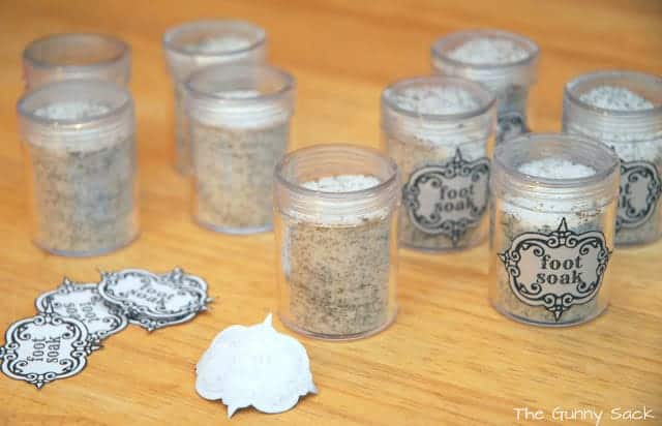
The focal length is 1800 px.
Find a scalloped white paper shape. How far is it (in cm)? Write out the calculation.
Pixel: (254, 369)
Endpoints: (197, 366), (310, 372)
Span in the image = sqrt((310 - 197)^2 + (372 - 366)^2) = 113 px
Actual span ≈ 3.4 cm
Depth = focal length * actual span / span in the image = 1800 * 3.4 / 113 = 54.2 cm
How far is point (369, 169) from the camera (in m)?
0.593
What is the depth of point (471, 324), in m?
0.586
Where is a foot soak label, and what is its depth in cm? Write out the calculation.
Pixel: (557, 268)
Endpoints: (508, 274), (608, 260)
Span in the image = sqrt((608 - 508)^2 + (274 - 260)^2) = 101 px
Actual span ≈ 3.2 cm
Depth = focal length * actual span / span in the image = 1800 * 3.2 / 101 = 57.0 cm
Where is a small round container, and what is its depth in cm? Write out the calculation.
Pixel: (336, 240)
Endpoints: (336, 145), (338, 339)
Span in the image = sqrt((338 - 336)^2 + (339 - 145)^2) = 194 px
Actual span ≈ 6.2 cm
Depth = focal length * actual span / span in the image = 1800 * 6.2 / 194 = 57.5 cm
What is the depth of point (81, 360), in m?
0.563
